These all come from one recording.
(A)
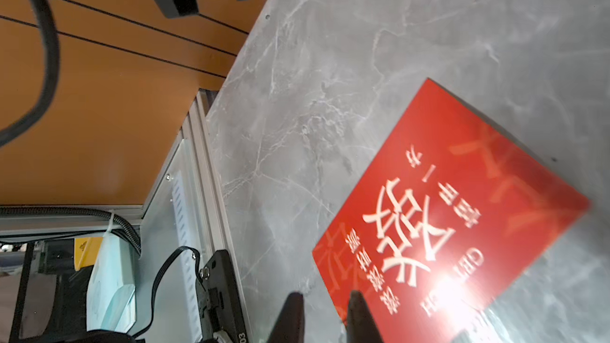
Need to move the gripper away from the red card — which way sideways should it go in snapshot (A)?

Left.

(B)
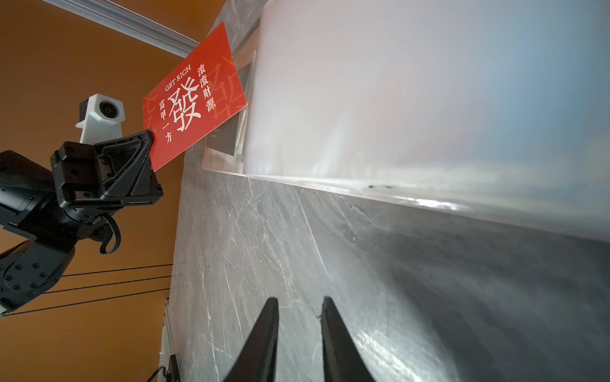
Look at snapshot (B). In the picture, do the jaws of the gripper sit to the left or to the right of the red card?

Right.

